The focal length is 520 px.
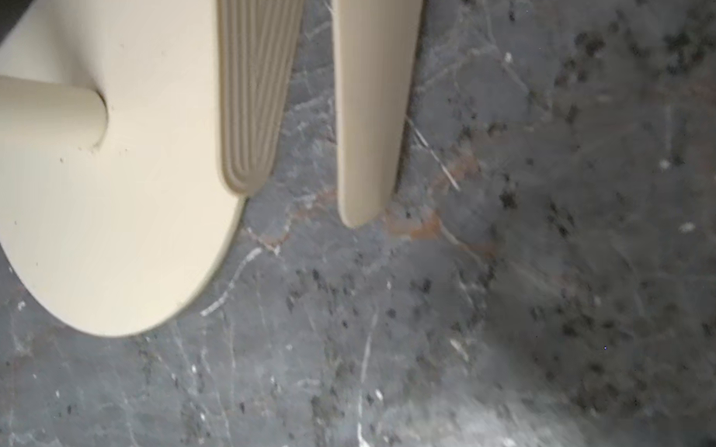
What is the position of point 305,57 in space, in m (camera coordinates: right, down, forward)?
(-0.014, -0.044, 0.150)

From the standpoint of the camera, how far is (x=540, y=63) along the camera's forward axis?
115mm

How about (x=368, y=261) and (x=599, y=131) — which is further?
(x=368, y=261)

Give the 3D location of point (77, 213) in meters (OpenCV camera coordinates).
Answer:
(-0.096, -0.004, 0.199)

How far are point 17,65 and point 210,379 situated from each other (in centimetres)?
13.1

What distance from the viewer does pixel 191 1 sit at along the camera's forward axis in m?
0.17

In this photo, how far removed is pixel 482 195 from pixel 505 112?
2.0 cm

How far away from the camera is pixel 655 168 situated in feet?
0.34

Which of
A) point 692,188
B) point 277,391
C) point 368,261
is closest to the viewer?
point 692,188

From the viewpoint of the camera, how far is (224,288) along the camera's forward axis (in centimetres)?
17.1

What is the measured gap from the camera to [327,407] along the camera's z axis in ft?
0.51

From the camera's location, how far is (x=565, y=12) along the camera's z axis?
0.11 m

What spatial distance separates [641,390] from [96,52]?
19.2 centimetres

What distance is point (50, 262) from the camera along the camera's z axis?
0.21 m

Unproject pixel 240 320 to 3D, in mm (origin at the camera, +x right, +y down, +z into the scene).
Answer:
(-35, 27, 169)

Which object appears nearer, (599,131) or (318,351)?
(599,131)

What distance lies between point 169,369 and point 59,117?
0.08 meters

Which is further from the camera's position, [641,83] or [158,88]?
[158,88]

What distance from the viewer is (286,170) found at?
0.510ft

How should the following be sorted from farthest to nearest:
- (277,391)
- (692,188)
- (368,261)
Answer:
(277,391), (368,261), (692,188)

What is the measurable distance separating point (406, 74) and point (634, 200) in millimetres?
60

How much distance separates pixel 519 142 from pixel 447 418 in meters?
0.07

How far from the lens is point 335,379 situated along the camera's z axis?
15.2cm
